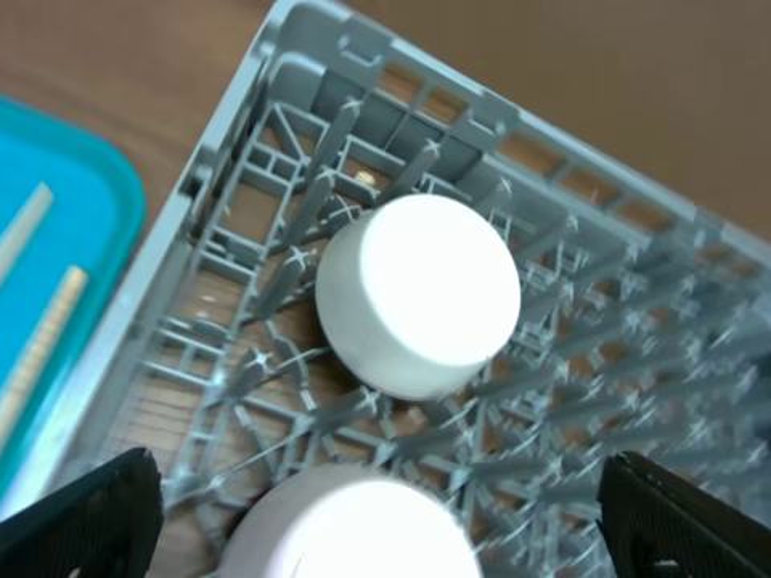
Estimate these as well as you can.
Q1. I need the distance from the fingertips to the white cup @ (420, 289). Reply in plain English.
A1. Distance from the fingertips to the white cup @ (420, 289): 6.7 inches.

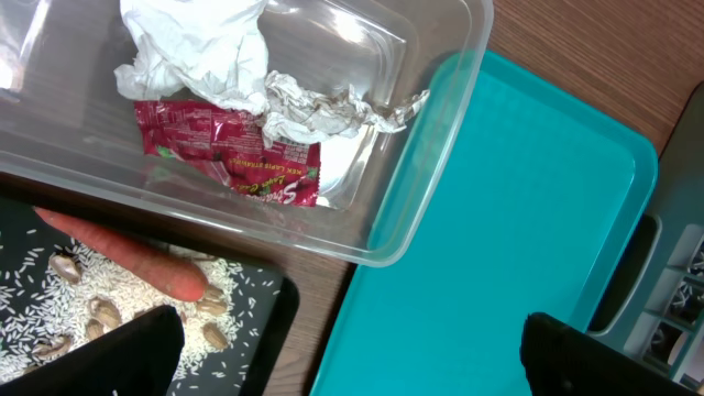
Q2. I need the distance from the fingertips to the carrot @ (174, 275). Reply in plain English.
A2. Distance from the fingertips to the carrot @ (174, 275): 8.7 inches.

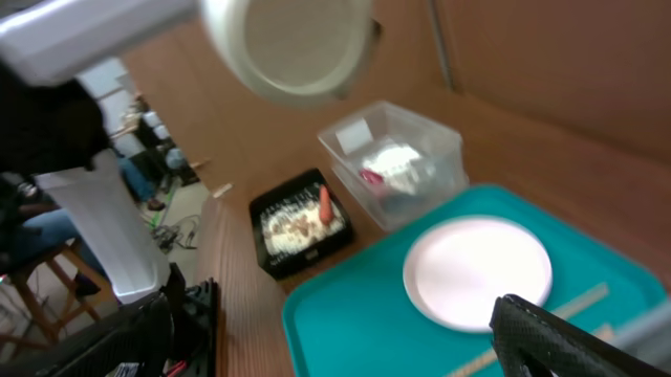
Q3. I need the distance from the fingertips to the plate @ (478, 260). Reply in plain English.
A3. Distance from the fingertips to the plate @ (478, 260): 17.3 inches.

